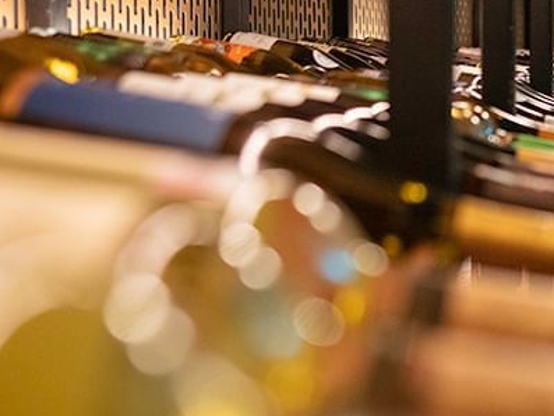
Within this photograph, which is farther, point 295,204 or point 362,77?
point 362,77

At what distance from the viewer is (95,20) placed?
66.9 inches

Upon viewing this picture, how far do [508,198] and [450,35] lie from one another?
0.42 ft

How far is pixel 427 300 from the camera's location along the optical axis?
53 centimetres

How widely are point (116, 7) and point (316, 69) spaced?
38cm

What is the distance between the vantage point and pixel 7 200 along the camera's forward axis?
34cm

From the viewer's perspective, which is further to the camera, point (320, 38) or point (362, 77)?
point (320, 38)

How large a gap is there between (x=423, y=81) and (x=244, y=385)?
51 centimetres

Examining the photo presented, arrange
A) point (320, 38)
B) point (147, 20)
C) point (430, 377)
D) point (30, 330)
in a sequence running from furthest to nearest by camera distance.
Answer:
point (320, 38)
point (147, 20)
point (430, 377)
point (30, 330)

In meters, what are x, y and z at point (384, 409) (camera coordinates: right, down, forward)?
(0.04, 0.07, 0.40)

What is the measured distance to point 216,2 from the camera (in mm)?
2228

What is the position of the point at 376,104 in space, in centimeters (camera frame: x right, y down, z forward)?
(8, -8, 92)

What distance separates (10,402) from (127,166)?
0.12 metres

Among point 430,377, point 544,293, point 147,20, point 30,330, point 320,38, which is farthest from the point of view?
point 320,38

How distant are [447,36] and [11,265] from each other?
0.52 metres

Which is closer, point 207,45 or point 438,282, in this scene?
point 438,282

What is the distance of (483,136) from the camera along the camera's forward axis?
1.08m

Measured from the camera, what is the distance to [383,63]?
1.80 metres

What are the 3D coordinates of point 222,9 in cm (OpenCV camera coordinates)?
(-11, -39, 224)

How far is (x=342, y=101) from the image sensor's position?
87 centimetres

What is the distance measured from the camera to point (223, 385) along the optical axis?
297 mm

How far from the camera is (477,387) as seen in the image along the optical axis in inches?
16.3

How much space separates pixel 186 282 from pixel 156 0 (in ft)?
5.45
